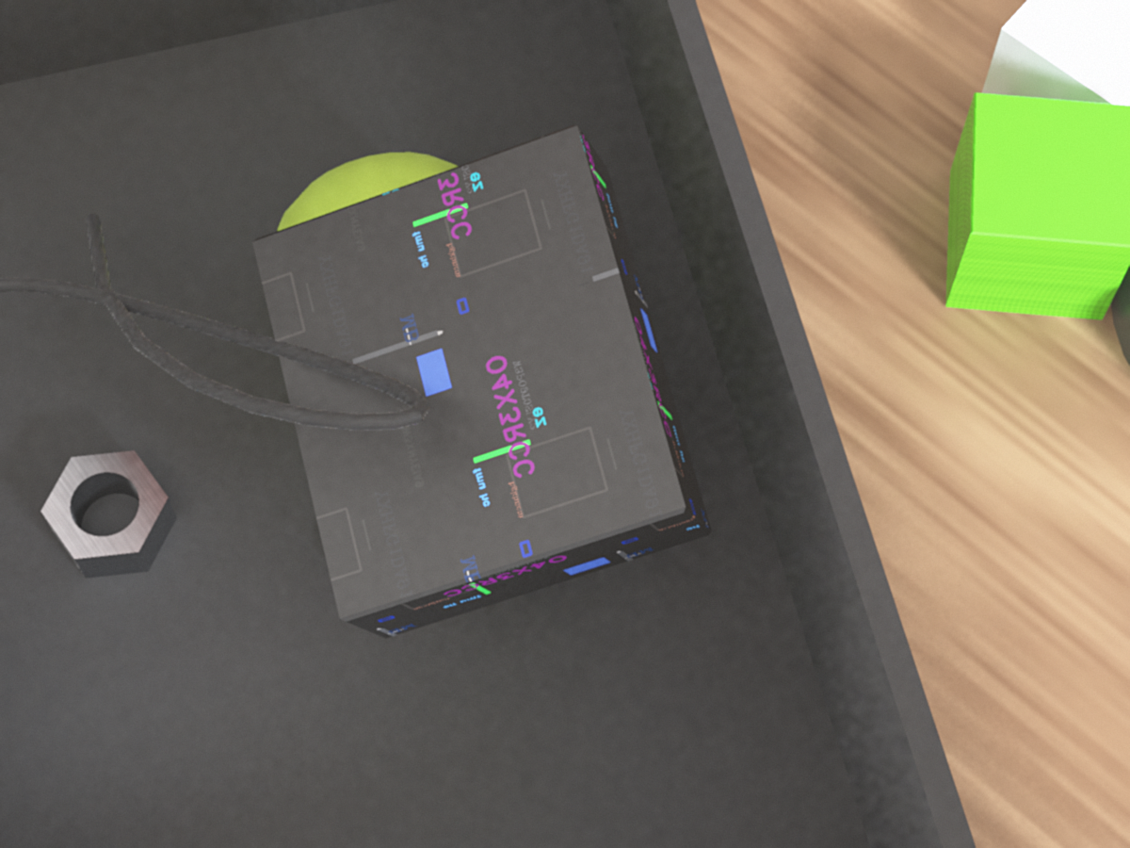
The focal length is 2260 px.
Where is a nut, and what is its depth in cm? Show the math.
Pixel: (97, 484)
Edge pixels: (71, 458), (148, 569)
Size in the image = √((148 − 71)² + (569 − 458)²) = 135 px
Physical size ≈ 3.2 cm
Depth = focal length × physical size / size in the image = 2260 × 3.2 / 135 = 53.6 cm
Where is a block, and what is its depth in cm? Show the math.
Pixel: (1040, 206)
Edge pixels: (1032, 313), (1049, 99)
Size in the image = √((1049 − 1032)² + (313 − 99)²) = 215 px
Physical size ≈ 5.4 cm
Depth = focal length × physical size / size in the image = 2260 × 5.4 / 215 = 56.8 cm
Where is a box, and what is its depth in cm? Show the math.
Pixel: (500, 378)
Edge pixels: (413, 182), (530, 592)
Size in the image = √((530 − 413)² + (592 − 182)²) = 426 px
Physical size ≈ 8.9 cm
Depth = focal length × physical size / size in the image = 2260 × 8.9 / 426 = 47.2 cm
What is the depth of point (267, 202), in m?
0.575
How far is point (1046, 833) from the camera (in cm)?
51.3
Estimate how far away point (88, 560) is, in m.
0.524
